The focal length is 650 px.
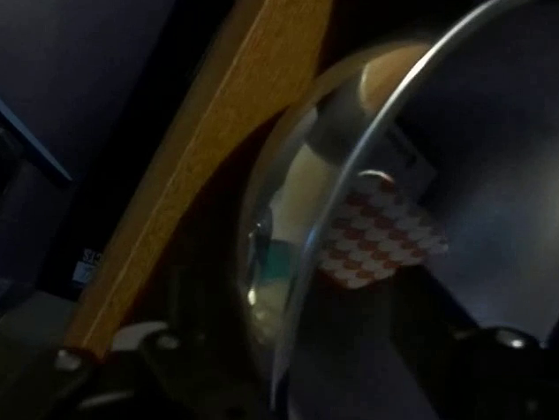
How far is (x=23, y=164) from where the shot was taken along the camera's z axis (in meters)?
0.292

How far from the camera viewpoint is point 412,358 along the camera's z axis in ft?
0.516

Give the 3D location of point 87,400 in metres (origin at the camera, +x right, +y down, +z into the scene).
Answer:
(-0.033, 0.033, 0.107)

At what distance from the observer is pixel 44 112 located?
29.2 cm

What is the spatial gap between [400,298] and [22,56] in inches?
8.02

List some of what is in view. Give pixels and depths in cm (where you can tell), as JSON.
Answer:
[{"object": "silver bowl", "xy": [529, 150]}, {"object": "dark notebook", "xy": [62, 26], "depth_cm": 28.9}]

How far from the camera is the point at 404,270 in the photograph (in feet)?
0.549

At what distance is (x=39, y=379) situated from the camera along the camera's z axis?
0.347 ft

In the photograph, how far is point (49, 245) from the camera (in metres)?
0.310

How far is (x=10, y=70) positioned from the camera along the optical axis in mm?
276

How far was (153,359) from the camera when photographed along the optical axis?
0.116 meters

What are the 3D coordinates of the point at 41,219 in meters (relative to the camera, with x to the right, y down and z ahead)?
(-0.116, 0.005, 0.304)
